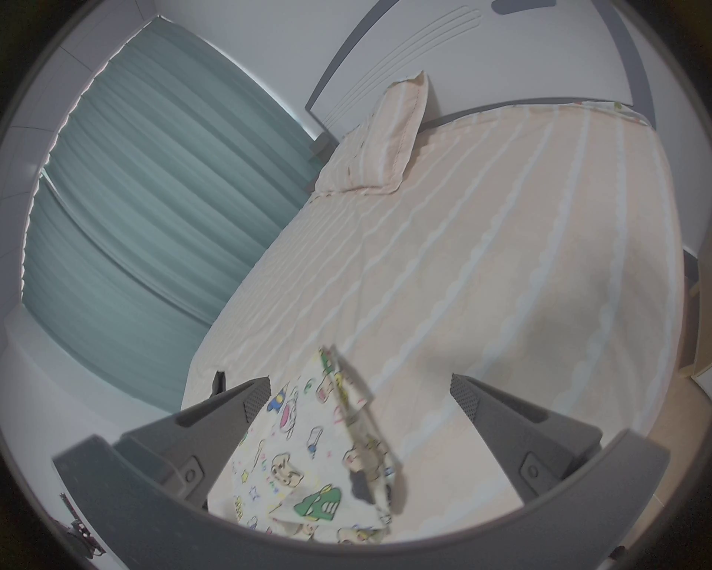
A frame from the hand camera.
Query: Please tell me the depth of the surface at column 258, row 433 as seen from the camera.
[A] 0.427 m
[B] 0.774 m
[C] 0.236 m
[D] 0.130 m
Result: [C] 0.236 m
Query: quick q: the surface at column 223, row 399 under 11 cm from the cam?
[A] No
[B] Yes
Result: [B] Yes
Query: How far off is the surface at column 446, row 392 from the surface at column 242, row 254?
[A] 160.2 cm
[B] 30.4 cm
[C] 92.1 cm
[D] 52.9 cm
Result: [A] 160.2 cm
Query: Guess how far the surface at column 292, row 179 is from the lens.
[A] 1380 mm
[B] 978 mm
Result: [A] 1380 mm
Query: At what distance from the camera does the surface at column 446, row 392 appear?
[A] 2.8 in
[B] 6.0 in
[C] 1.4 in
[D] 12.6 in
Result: [B] 6.0 in
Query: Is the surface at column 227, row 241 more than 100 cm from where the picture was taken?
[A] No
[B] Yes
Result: [B] Yes
